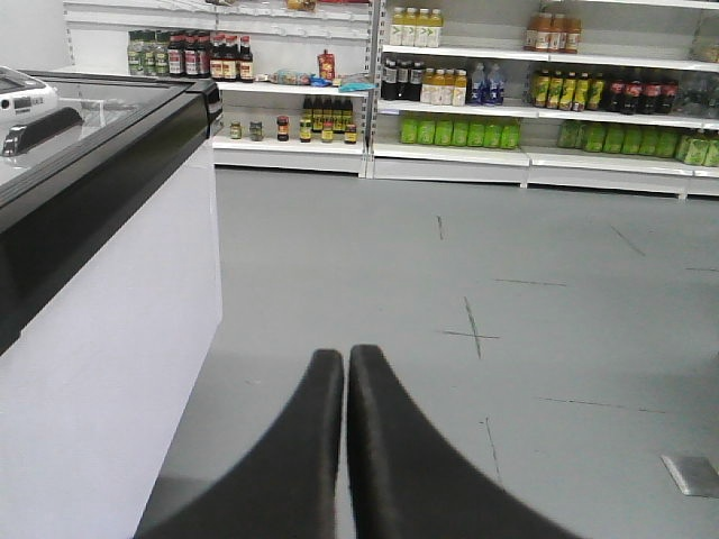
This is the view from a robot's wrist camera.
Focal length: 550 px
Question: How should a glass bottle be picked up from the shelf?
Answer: Grip it gently but firmly around the body, keep it upright and avoid knocking its neighbours.

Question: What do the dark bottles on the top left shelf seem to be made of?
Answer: They seem to be made of glass.

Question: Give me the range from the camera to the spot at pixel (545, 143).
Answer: 3.5 metres

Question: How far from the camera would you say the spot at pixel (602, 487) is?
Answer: 1.3 metres

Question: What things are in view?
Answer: Shelves, bottles, jars, green packages, a freezer-like case, grey floor, dark gripper fingers.

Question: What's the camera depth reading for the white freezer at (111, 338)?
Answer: 0.6 metres

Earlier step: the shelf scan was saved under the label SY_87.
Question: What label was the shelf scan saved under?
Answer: SY_87

